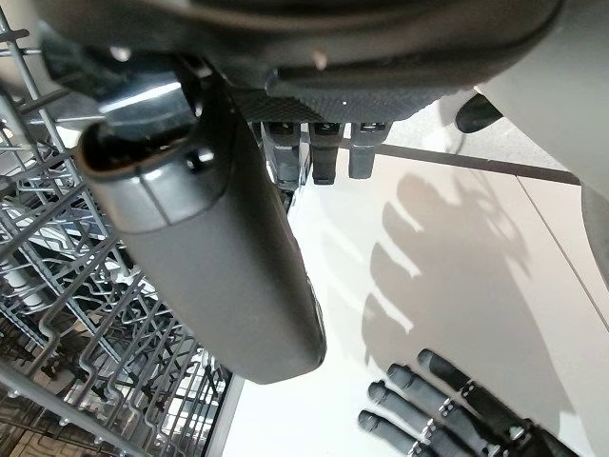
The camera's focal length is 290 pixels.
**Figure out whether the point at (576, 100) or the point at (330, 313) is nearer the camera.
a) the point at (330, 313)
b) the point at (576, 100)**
b) the point at (576, 100)

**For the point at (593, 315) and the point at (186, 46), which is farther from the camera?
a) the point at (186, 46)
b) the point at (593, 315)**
b) the point at (593, 315)

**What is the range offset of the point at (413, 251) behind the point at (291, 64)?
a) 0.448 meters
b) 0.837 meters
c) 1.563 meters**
a) 0.448 meters

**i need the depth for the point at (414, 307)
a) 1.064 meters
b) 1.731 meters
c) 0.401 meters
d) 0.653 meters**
c) 0.401 meters

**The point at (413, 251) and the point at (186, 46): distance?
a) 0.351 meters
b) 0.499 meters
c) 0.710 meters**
b) 0.499 meters

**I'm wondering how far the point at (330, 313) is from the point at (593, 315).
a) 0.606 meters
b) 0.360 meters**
b) 0.360 meters

